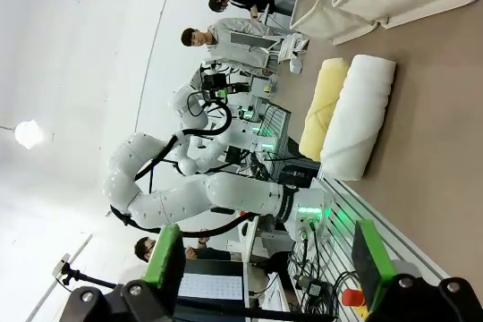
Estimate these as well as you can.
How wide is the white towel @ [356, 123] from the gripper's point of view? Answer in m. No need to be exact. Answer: Roughly 0.08 meters.
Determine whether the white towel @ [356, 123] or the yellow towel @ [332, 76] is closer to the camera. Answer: The white towel.
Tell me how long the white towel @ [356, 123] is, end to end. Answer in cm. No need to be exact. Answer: Roughly 21 centimeters.
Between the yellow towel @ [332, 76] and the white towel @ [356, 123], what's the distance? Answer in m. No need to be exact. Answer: Roughly 0.19 meters.
